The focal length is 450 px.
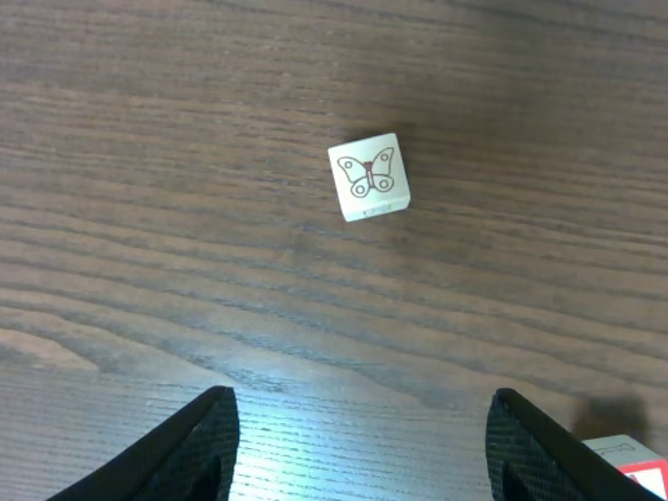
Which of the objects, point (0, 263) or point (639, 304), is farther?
point (0, 263)

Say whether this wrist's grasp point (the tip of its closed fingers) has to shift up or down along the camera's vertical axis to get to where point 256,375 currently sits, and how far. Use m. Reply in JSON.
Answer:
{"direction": "down", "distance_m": 0.027}

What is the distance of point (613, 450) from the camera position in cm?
19.1

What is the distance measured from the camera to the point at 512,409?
0.08m

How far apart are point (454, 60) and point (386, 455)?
19.8 cm

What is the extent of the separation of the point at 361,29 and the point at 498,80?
0.07 meters

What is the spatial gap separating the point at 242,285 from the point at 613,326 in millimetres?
181

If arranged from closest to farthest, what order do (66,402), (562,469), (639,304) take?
(562,469)
(639,304)
(66,402)

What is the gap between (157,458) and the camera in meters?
0.07

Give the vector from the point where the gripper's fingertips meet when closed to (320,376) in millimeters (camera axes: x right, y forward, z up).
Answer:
(-11, 125, -27)

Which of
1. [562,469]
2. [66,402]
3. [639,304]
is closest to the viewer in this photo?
[562,469]

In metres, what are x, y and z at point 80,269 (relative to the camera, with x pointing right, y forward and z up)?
(-0.128, 0.235, -0.010)

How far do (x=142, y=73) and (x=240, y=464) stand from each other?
0.20 m

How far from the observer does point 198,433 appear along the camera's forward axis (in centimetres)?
7.6

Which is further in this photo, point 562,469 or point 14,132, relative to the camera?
point 14,132

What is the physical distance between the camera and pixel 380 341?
8.61 inches

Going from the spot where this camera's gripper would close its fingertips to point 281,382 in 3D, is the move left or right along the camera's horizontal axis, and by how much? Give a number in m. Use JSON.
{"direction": "left", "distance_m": 0.030}

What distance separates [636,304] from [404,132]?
0.14 meters

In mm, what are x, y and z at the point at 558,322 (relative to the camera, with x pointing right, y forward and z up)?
(108, 211, -35)

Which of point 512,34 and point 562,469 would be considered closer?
point 562,469

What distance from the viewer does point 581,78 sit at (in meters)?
0.22

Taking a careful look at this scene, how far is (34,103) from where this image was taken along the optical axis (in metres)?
0.24

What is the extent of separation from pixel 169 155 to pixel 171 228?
0.04 metres

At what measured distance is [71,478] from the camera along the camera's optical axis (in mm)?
228

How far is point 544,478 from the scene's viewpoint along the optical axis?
2.57 inches

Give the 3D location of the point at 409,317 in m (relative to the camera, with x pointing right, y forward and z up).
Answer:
(0.037, 0.218, -0.033)

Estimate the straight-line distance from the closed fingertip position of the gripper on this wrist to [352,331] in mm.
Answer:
125
